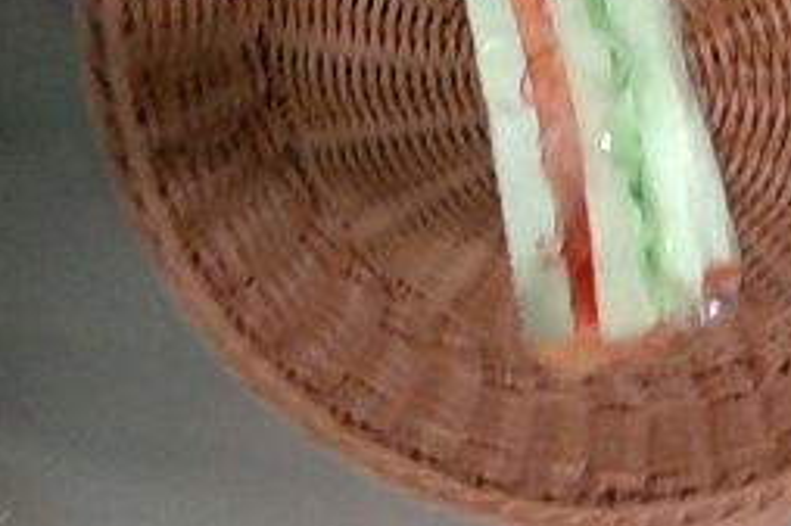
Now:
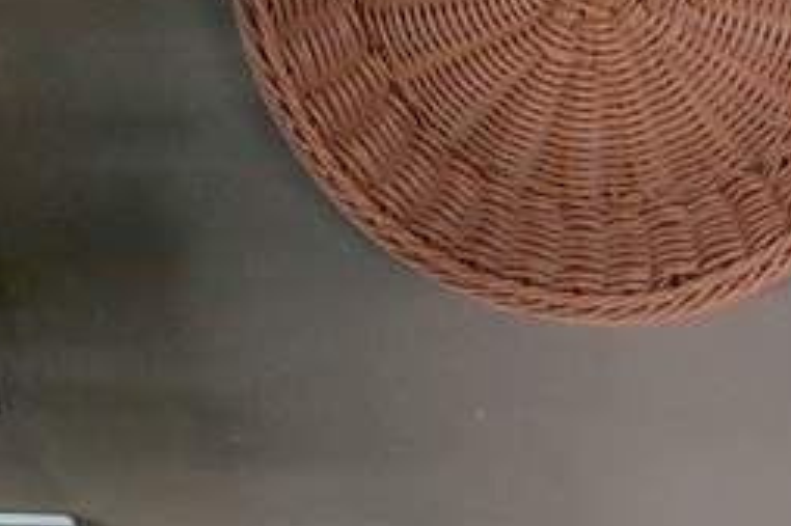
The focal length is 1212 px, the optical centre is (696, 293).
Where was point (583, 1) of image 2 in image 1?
hidden
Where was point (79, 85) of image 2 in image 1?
out of view
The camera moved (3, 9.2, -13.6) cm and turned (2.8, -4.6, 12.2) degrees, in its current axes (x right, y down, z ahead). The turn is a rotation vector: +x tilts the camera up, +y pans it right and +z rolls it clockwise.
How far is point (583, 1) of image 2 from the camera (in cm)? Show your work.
In image 1: hidden, so can't triangulate
Depth by eye ≈ 52.1 cm
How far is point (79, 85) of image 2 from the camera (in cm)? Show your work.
In image 1: out of view, so can't triangulate
Depth by eye ≈ 56.7 cm
